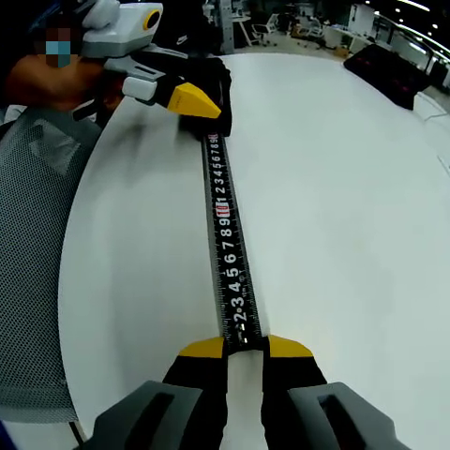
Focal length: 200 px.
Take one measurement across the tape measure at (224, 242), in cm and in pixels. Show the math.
Physical span ≈ 2.2 cm
Edges: (210, 245), (242, 239)
Span in the image = √((242 - 210)² + (245 - 239)²) = 33 px
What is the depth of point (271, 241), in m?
0.153
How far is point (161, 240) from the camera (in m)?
0.158
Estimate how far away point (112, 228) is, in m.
0.165
